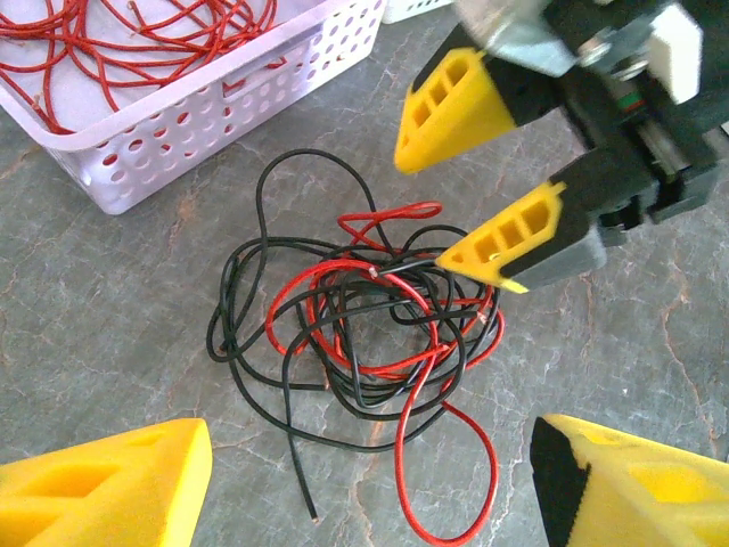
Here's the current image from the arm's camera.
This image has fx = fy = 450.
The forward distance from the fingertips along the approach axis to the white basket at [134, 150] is 0.17m.
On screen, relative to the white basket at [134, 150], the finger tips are lower.
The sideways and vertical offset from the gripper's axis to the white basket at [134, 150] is 0.12m left and 0.03m up.
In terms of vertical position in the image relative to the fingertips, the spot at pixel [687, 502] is further down.
